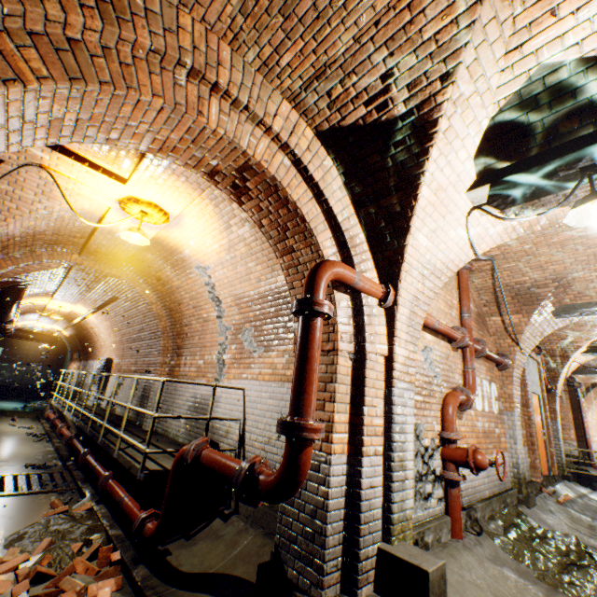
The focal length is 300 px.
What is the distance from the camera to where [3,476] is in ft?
19.9

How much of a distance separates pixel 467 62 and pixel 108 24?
8.38 ft

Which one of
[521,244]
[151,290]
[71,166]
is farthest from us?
[151,290]

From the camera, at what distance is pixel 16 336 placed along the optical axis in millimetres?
15703

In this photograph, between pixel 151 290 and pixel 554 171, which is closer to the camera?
pixel 554 171

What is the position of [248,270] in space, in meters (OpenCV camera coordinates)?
(-0.87, -0.48, 5.19)

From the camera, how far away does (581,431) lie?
52.1ft

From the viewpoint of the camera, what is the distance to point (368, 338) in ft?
10.7

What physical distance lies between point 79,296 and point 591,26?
1311 cm

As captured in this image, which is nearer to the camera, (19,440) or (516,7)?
(516,7)

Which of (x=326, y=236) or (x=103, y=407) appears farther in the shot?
(x=103, y=407)

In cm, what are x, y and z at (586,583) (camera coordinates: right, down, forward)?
(351, 348, 364)

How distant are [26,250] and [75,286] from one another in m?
3.54

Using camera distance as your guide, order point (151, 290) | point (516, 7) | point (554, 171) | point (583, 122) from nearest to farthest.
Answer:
point (516, 7)
point (583, 122)
point (554, 171)
point (151, 290)

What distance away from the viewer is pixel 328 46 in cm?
251

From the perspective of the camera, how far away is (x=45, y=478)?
6.14 m

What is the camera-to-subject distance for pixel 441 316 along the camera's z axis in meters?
5.05

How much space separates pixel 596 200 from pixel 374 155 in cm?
194

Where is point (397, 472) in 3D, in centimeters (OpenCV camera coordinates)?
(103, 181, 311)

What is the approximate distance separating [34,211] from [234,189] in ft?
12.8

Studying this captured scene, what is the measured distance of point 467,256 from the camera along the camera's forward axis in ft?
13.2

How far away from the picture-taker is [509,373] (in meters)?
6.63

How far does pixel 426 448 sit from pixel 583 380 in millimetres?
18510
